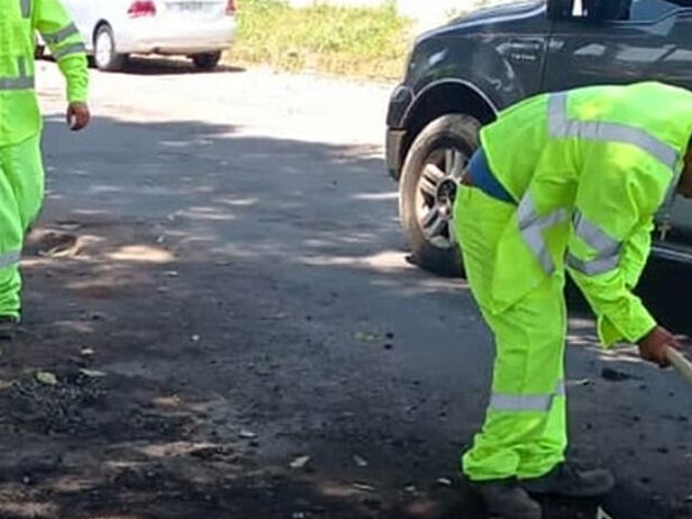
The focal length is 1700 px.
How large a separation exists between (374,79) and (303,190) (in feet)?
30.9

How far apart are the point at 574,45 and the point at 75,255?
9.87 feet

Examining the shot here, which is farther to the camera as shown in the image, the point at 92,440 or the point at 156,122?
the point at 156,122

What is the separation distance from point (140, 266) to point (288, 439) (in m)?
3.12

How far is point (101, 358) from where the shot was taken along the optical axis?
693 centimetres

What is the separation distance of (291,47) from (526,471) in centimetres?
1847

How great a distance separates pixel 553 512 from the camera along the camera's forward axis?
522 cm

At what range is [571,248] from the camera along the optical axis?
4763 mm

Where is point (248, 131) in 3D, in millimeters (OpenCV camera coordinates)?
(-877, -1158, 15353)

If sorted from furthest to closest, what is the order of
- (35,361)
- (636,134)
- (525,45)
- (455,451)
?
(525,45), (35,361), (455,451), (636,134)

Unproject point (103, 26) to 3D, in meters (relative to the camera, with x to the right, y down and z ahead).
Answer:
(-3.22, -3.09, 22.54)

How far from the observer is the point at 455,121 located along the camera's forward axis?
8592 millimetres

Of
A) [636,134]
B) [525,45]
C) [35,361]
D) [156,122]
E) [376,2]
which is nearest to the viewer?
[636,134]

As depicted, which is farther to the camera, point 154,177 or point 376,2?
point 376,2

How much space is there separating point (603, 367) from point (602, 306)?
234 centimetres

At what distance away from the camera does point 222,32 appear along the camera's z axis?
22561 mm

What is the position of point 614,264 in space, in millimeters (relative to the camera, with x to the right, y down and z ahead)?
(744, 14, 4686)

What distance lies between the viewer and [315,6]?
25398mm

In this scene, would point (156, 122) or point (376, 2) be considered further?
point (376, 2)

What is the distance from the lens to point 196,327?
7502mm

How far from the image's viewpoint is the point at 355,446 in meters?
5.84

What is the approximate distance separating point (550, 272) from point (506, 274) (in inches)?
5.4

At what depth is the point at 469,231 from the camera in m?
5.25
